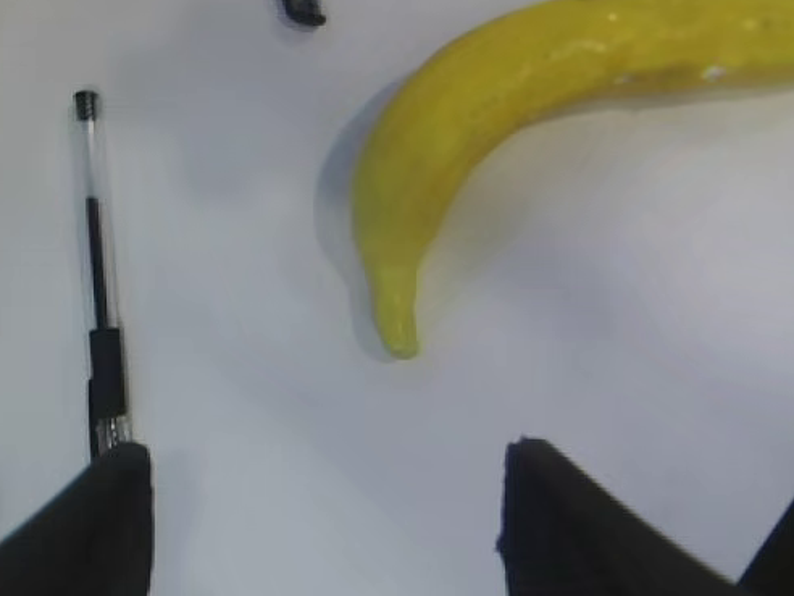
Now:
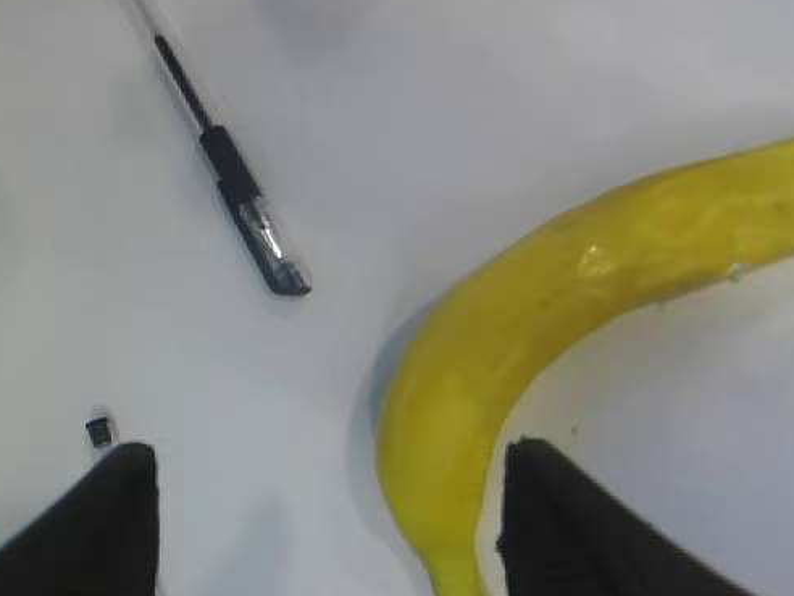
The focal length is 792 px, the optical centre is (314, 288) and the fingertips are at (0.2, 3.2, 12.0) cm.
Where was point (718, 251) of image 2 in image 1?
[704, 50]
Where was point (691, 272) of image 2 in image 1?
[676, 62]
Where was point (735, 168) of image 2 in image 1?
out of view
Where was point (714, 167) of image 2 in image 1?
out of view
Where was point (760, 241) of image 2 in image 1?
[740, 51]
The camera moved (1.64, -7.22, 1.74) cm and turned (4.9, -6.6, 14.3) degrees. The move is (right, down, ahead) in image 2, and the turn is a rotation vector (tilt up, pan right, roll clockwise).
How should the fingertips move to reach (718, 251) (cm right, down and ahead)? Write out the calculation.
Match in image 1: (704, 50)
Lens distortion: small
Without the rotation = (704, 50) rotated by (-4.9, 6.6, -14.3) degrees = (744, 7)
Shift in y = 7 - 251 = -244 px
Pixels from centre = 7 - 288 = -281 px
Depth = (focal length × move down - pixels from centre × move ahead) / shift = (792 × (-7.22) - (-281) × 1.74) / (-244) = (-5718.24 - (-488.94)) / (-244) = -5229.3 / (-244) = 21.4 cm
Right of the camera = (x - centre x) × depth / focal length = (718 - 314) × 21.4 / 792 = 10.9 cm
Down from the camera = (y - centre y) × depth / focal length = (251 - 288) × 21.4 / 792 = -1.0 cm
From the fingertips = (right, down, depth) - fingertips = (10.9, -1.0, 21.4) - (0.2, 3.2, 12.0) = (10.7, -4.2, 9.4) cm
If I closed now, would that point be between the fingertips? no
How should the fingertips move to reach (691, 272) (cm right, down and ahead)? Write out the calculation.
Match in image 1: (676, 62)
Lens distortion: small
Without the rotation = (676, 62) rotated by (-4.9, 6.6, -14.3) degrees = (718, 27)
Shift in y = 27 - 272 = -245 px
Pixels from centre = 27 - 288 = -261 px
Depth = (focal length × move down - pixels from centre × move ahead) / shift = (792 × (-7.22) - (-261) × 1.74) / (-245) = (-5718.24 - (-454.14)) / (-245) = -5264.1 / (-245) = 21.5 cm
Right of the camera = (x - centre x) × depth / focal length = (691 - 314) × 21.5 / 792 = 10.2 cm
Down from the camera = (y - centre y) × depth / focal length = (272 - 288) × 21.5 / 792 = -0.4 cm
From the fingertips = (right, down, depth) - fingertips = (10.2, -0.4, 21.5) - (0.2, 3.2, 12.0) = (10.0, -3.6, 9.5) cm
If I closed now, would that point be between the fingertips? no
